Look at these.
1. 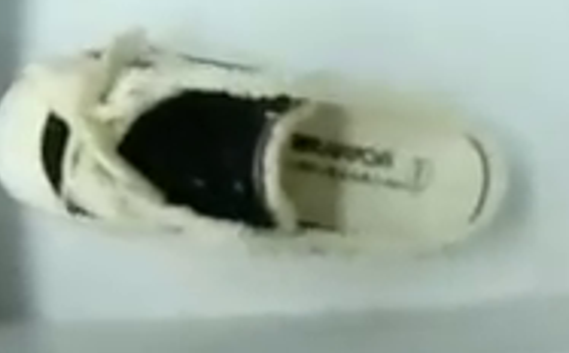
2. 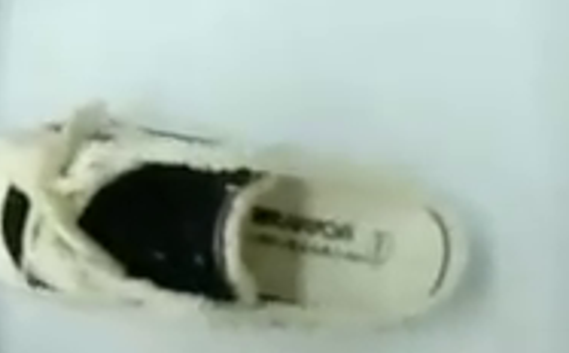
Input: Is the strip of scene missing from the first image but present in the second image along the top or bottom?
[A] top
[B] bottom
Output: [A]
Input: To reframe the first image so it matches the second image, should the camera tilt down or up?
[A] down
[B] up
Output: [B]
